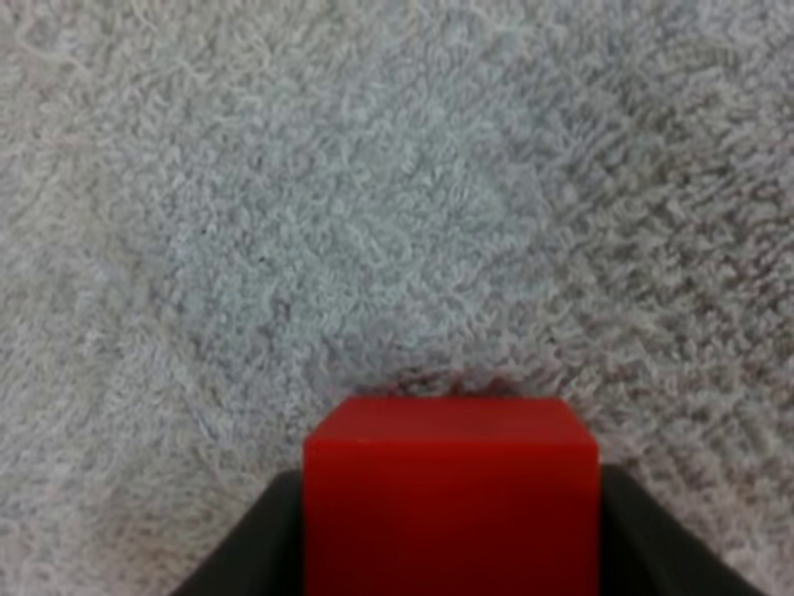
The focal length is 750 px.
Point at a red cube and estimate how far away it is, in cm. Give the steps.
Location: (448, 496)
Endpoints: (304, 496), (598, 496)
Apparent span = 598 - 304 = 294 px
True span: about 3.7 cm
Depth = focal length * true span / apparent span = 750 * 3.7 / 294 = 9.4 cm
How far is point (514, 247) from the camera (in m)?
0.13
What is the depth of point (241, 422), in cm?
13.8
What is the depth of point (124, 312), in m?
0.14
